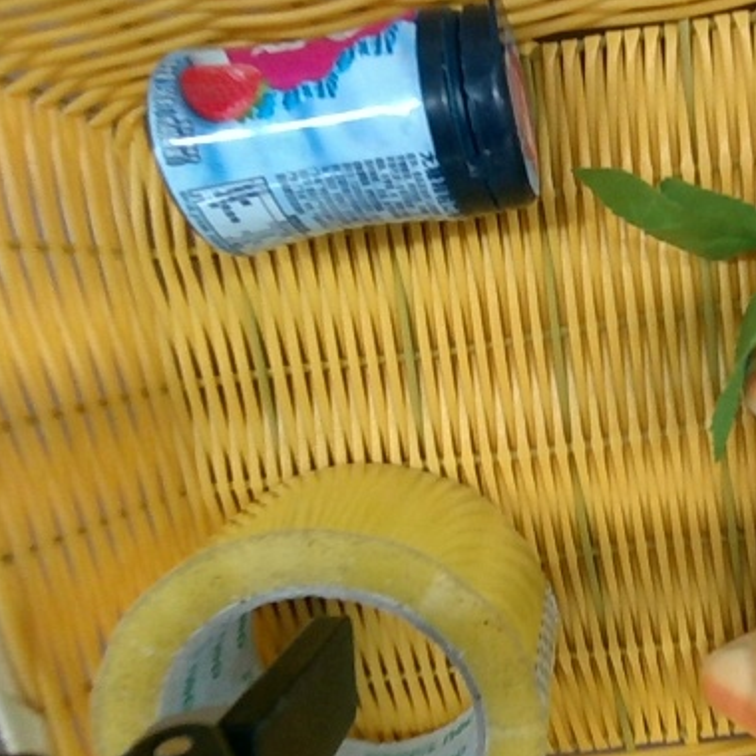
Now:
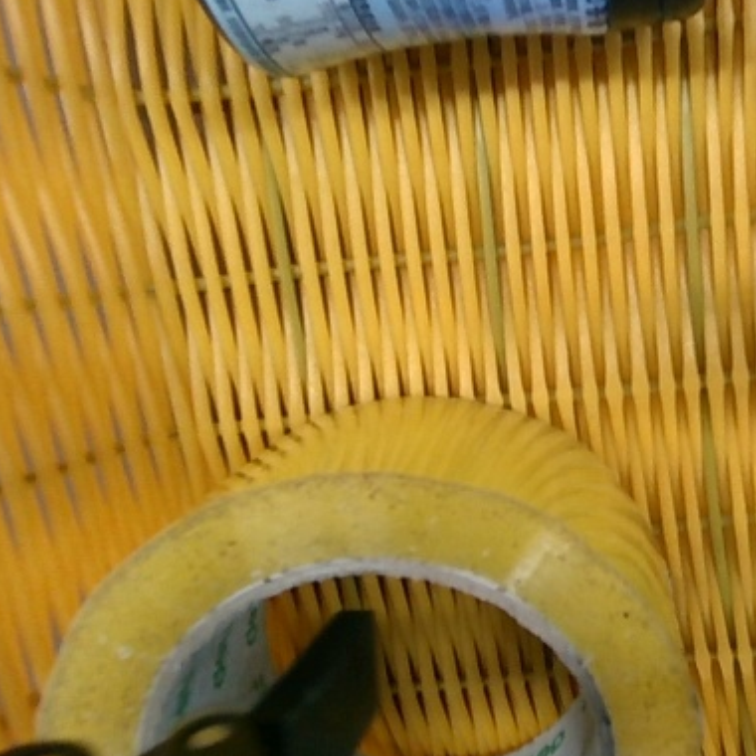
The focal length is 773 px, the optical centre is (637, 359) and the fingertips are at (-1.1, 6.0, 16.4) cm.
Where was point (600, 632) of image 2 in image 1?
[468, 635]
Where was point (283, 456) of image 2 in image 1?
[263, 508]
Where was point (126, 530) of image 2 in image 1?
[149, 564]
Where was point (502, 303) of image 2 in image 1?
[420, 392]
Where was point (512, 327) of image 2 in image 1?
[427, 410]
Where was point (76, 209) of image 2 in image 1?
[112, 337]
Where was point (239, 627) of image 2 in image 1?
[231, 634]
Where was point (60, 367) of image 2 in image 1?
[101, 450]
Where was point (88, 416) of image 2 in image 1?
[121, 484]
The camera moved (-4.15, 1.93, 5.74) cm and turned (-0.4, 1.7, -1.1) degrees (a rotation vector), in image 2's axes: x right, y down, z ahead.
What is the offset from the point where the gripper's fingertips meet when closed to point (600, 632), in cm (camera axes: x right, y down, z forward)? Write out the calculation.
In image 1: (468, 635)
Lens distortion: small
Without the rotation = (468, 635) rotated by (0.4, -1.7, 1.1) degrees = (439, 627)
Shift in x = 439 - 600 = -161 px
Pixels from centre = 439 - 637 = -198 px
Depth = (focal length * move right - pixels from centre * move ahead) / shift = (773 * (-4.15) - (-198) * 5.74) / (-161) = (-3207.95 - (-1136.52)) / (-161) = -2071.43 / (-161) = 12.9 cm
Right of the camera = (x - centre x) * depth / focal length = (600 - 637) * 12.9 / 773 = -0.6 cm
Down from the camera = (y - centre y) * depth / focal length = (632 - 359) * 12.9 / 773 = 4.6 cm
From the fingertips = (right, down, depth) - fingertips = (-0.6, 4.6, 12.9) - (-1.1, 6.0, 16.4) = (0.5, -1.4, -3.5) cm
Between the fingers? maybe
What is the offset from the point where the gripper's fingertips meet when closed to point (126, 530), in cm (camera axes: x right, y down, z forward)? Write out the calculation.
In image 1: (149, 564)
Lens distortion: small, but the parallax is too slight for a reliable depth
Depth ~ 16.0 cm
Right of the camera = (x - centre x) * depth / focal length = (126 - 637) * 16.0 / 773 = -10.6 cm
Down from the camera = (y - centre y) * depth / focal length = (530 - 359) * 16.0 / 773 = 3.5 cm
From the fingertips = (right, down, depth) - fingertips = (-10.6, 3.5, 16.0) - (-1.1, 6.0, 16.4) = (-9.5, -2.5, -0.4) cm
Between the fingers? no
